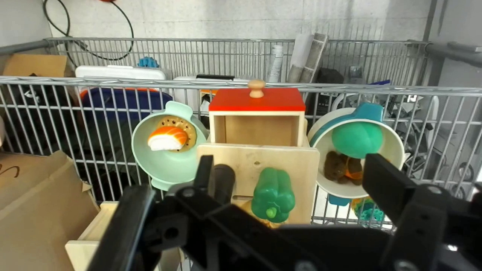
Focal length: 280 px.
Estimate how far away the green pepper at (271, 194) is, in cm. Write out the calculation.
True size ≈ 4.4 cm
Opposite edges: (254, 190), (294, 200)
Apparent size = √((294 − 254)² + (200 − 190)²) = 41 px
Depth = focal length × true size / apparent size = 280 × 4.4 / 41 = 30.0 cm
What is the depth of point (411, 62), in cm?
98.5
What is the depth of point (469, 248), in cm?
11.2
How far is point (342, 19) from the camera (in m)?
1.007
